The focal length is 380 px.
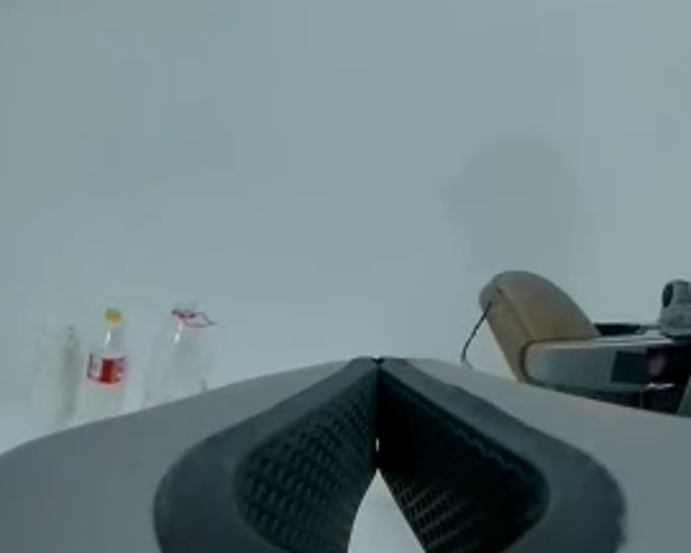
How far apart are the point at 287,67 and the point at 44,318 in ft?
2.341

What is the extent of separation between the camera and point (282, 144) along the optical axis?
669 millimetres

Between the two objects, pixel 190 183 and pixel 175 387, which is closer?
pixel 175 387

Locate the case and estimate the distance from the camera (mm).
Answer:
[533, 316], 246 mm

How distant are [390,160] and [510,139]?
22.8cm

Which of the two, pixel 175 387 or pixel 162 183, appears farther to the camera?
pixel 162 183

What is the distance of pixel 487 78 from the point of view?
63.1cm

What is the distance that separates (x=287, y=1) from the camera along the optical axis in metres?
0.664

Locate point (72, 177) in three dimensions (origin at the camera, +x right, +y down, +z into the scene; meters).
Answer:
(-0.574, -0.176, 0.706)

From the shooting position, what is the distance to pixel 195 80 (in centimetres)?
68.3

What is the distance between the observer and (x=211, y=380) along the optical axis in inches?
26.95

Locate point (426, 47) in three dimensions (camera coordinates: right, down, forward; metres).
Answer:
(0.155, -0.435, 0.640)

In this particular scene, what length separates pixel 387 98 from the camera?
25.59 inches

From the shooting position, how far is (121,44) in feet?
2.291

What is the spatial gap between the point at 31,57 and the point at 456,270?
1109 millimetres

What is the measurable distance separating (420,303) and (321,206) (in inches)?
9.40

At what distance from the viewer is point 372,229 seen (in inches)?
25.92
